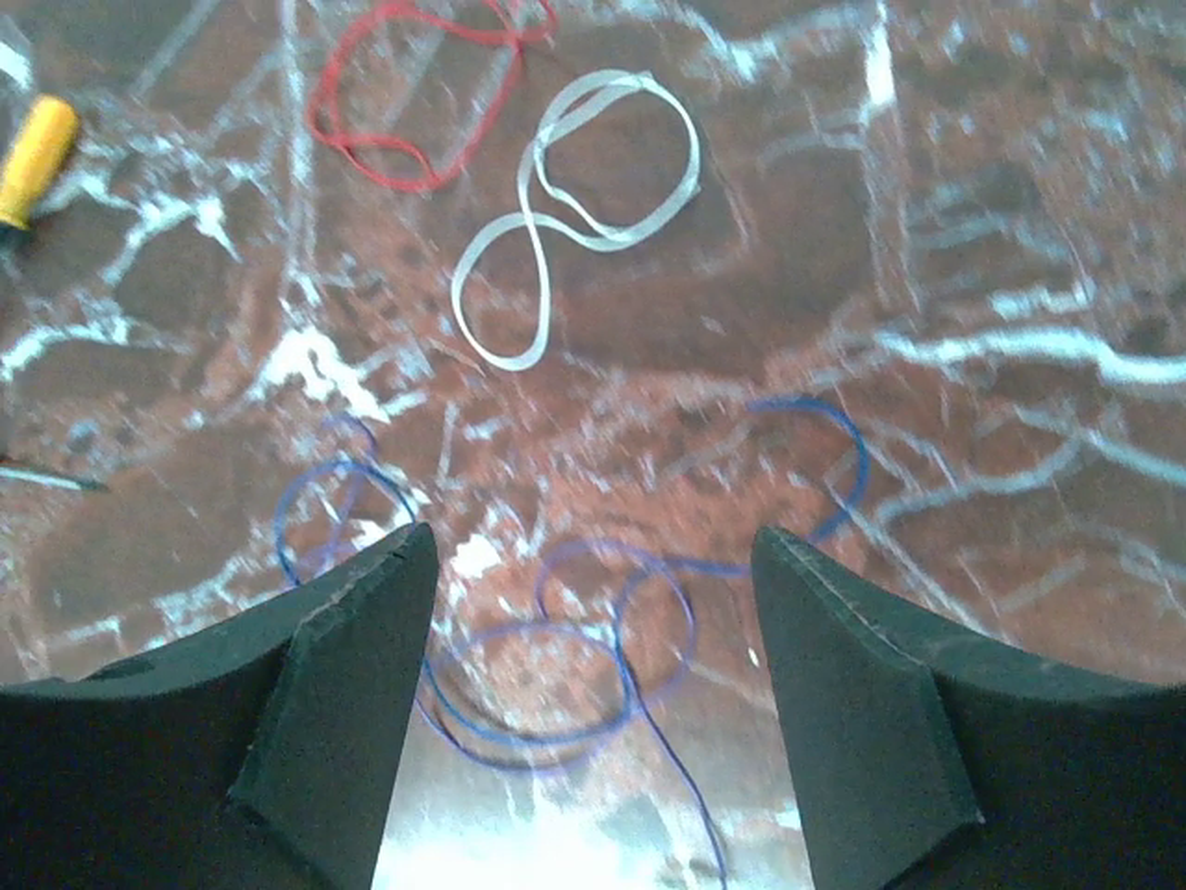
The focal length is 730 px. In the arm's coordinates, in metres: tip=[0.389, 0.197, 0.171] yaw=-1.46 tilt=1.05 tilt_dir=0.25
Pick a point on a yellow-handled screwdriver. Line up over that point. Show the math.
Yellow-handled screwdriver: pixel (43, 143)
Going straight down, the gripper lands at: (673, 553)
Gap right in the image ≈ -0.335 m
Gap up in the image ≈ 0.219 m
Image right, in the arm's axes = (cos(yaw), sin(yaw)) = (cos(-1.46), sin(-1.46)) = (0.111, -0.994)
Image up, in the arm's axes = (-sin(yaw), cos(yaw)) = (0.994, 0.111)
Move = gap right × image right + gap up × image up = -0.335 × (0.111, -0.994) + 0.219 × (0.994, 0.111) = (0.181, 0.357) m
Target = tip + move = (0.389, 0.197) + (0.181, 0.357) = (0.570, 0.554) m
Distance to move = √(0.181² + 0.357²) = 0.400 m
Lined up before moving (within 0.02 m)? 0.400 ≥ 0.02, so no
